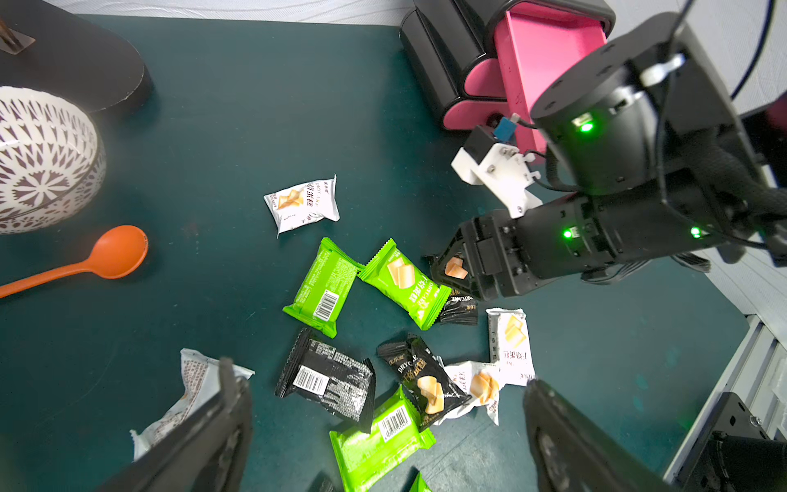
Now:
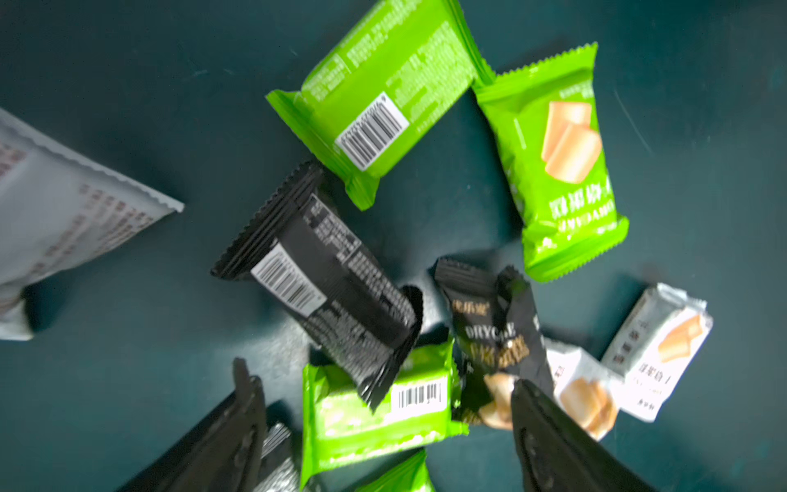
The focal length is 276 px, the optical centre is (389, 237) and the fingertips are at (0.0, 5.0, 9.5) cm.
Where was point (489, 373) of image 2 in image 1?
[415, 383]
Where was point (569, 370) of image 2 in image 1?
[467, 373]
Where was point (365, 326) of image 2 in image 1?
[349, 383]
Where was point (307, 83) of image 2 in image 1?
[297, 299]
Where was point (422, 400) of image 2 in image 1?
[398, 425]
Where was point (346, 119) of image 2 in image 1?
[315, 305]
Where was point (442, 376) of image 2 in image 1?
[401, 405]
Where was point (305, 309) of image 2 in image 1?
[321, 390]
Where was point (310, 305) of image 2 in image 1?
[323, 386]
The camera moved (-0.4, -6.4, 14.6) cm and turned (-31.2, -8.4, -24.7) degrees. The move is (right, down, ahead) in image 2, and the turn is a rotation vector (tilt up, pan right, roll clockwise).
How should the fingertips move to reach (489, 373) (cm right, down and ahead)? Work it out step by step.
Match in image 1: (415, 383)
Lens distortion: small
Without the rotation = (415, 383) rotated by (31.2, 8.4, 24.7) degrees = (424, 232)
Parallax in y = 232 - 373 = -141 px
Pixels from centre = 232 - 237 = -5 px
Depth = (focal length × move down - pixels from centre × move ahead) / parallax = (276 × (-6.4) - (-5) × 14.6) / (-141) = (-1766.4 - (-73)) / (-141) = -1693.4 / (-141) = 12.0 cm
Right of the camera ≈ 4.4 cm
Down from the camera ≈ 5.6 cm
Offset = (right, down, depth) - fingertips = (4.4, 5.6, 12.0) - (0.0, 5.0, 9.5) = (4.4, 0.6, 2.5) cm
If I closed now, would that point be between the fingertips? no
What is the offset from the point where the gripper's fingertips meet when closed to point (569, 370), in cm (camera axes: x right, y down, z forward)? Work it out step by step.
Match in image 1: (467, 373)
Lens distortion: small
Without the rotation = (467, 373) rotated by (31.2, 8.4, 24.7) degrees = (470, 245)
Parallax in y = 245 - 370 = -125 px
Pixels from centre = 245 - 237 = 8 px
Depth = (focal length × move down - pixels from centre × move ahead) / parallax = (276 × (-6.4) - 8 × 14.6) / (-125) = (-1766.4 - 116.8) / (-125) = -1883.2 / (-125) = 15.1 cm
Right of the camera ≈ 9.9 cm
Down from the camera ≈ 6.8 cm
Offset = (right, down, depth) - fingertips = (9.9, 6.8, 15.1) - (0.0, 5.0, 9.5) = (9.9, 1.8, 5.6) cm
If I closed now, would that point be between the fingertips? no
